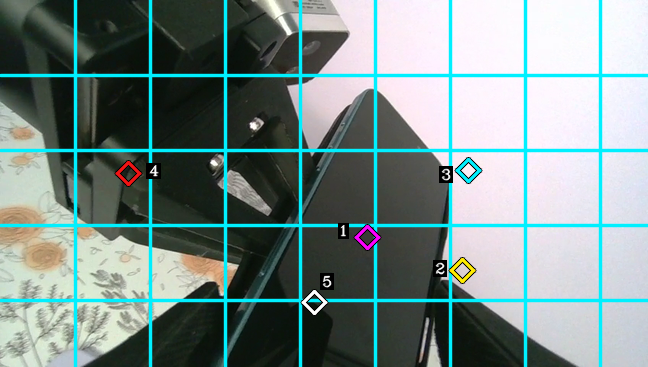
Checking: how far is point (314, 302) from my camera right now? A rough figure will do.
10 cm
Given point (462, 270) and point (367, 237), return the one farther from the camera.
point (462, 270)
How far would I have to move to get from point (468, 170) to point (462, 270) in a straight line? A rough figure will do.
16 cm
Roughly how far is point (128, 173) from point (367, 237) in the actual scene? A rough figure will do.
8 cm
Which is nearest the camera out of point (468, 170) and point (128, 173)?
point (128, 173)
